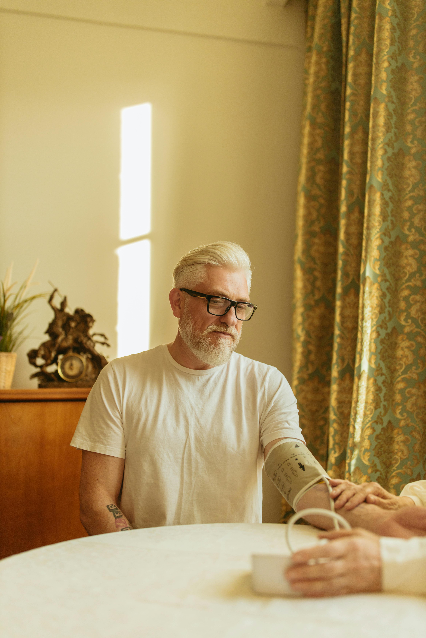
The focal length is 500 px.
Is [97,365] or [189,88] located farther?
[189,88]

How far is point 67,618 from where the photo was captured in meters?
0.72

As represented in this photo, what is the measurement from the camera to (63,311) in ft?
8.07

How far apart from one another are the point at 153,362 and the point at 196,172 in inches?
68.6

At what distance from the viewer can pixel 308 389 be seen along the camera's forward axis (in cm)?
279

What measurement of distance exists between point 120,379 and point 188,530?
1.97ft

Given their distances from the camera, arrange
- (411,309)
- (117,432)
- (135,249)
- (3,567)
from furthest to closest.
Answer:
(135,249)
(411,309)
(117,432)
(3,567)

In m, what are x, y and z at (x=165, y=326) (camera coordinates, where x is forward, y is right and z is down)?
(2.94, -0.28, 0.05)

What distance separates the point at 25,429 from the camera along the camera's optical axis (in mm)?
2176

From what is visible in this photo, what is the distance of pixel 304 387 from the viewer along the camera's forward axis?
9.14 feet

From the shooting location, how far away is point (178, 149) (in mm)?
3039

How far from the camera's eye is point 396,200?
6.90 feet

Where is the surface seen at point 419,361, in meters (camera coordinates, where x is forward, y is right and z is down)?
(1.97, 0.82, 0.17)

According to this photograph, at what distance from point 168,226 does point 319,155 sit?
962mm

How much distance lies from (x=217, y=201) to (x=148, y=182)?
1.44 ft

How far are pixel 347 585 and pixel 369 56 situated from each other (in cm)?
240

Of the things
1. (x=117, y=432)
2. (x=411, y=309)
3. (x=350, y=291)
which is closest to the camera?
(x=117, y=432)

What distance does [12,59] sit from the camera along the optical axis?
9.32 ft

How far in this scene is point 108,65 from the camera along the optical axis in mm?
2953

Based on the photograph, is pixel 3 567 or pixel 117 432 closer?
pixel 3 567

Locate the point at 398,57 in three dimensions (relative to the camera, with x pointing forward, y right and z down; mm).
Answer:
(2102, 781, -1103)

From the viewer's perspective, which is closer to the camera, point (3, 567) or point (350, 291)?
point (3, 567)

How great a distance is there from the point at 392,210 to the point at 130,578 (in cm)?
178
